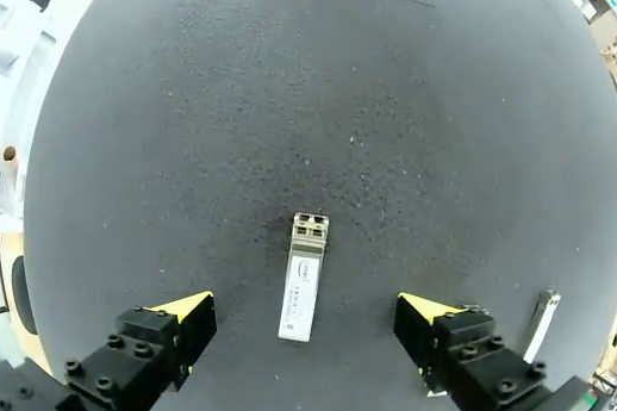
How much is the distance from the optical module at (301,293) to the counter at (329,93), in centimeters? 9.2 centimeters
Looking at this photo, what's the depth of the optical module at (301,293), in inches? 4.1 inches
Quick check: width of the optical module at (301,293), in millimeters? 14 millimeters
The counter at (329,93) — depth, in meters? 0.111 meters
